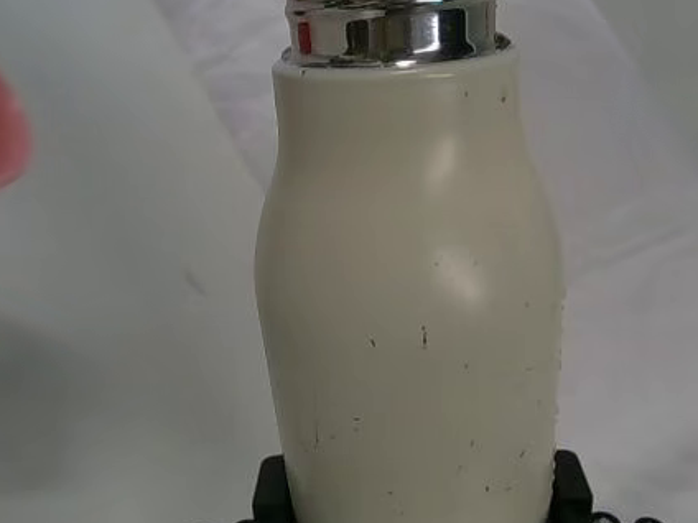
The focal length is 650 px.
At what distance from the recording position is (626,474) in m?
0.527

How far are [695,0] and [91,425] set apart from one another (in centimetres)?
68.0

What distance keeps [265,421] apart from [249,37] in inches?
14.75

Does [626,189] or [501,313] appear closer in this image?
[501,313]

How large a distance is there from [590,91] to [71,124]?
1.238 feet

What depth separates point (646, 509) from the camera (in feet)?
1.720

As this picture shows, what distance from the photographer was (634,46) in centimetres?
67.3

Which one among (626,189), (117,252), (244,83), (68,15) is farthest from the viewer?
(244,83)

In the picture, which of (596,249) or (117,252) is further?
(596,249)

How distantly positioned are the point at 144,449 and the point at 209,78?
0.413m

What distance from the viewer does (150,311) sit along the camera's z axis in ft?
1.132

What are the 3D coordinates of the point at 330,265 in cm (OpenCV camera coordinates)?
(-0.3, 0.1, 12.2)

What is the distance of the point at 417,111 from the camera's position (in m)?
0.111

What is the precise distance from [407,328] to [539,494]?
0.195 ft

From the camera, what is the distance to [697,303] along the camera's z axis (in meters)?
0.495

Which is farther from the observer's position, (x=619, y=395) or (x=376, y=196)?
(x=619, y=395)

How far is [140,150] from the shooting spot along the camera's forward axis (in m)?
0.431

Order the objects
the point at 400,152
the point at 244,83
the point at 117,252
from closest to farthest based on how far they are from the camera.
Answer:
1. the point at 400,152
2. the point at 117,252
3. the point at 244,83

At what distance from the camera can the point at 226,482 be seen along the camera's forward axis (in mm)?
317

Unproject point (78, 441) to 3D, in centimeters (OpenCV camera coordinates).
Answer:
(-10.7, 7.1, 26.3)

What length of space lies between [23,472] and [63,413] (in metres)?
0.031

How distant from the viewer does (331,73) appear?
0.113 meters

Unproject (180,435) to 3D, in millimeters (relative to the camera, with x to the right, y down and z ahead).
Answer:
(-79, 82, 311)
